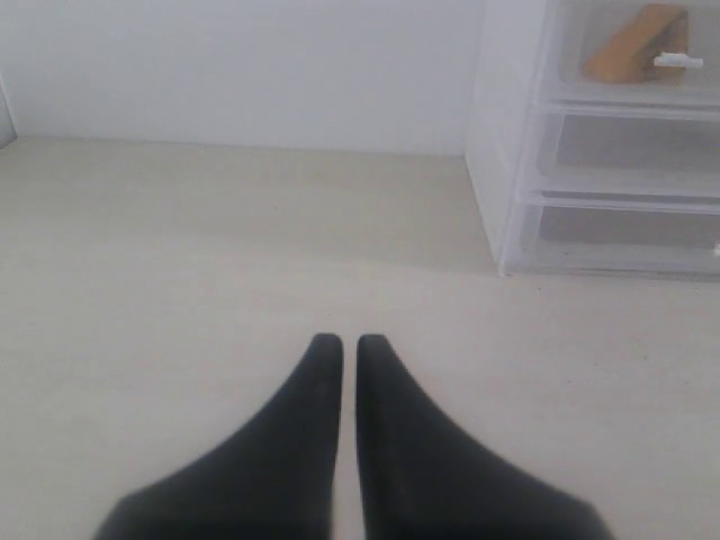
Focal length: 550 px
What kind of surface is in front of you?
It is a flat, plain, pale beige surface.
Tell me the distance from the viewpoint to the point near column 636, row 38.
374 millimeters
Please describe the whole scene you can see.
A mostly bare, pale surface stretches out in front of my two dark gripper fingers, with a plain whitish wall behind it. On the right is a white unit with stacked shelves or compartments, and something orange-brown and a small white item are in the upper part of it.
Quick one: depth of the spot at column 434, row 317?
415 millimeters
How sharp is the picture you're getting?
The picture is rather soft and hazy, with low contrast.
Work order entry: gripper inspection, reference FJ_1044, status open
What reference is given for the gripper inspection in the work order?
The reference given is FJ_1044.
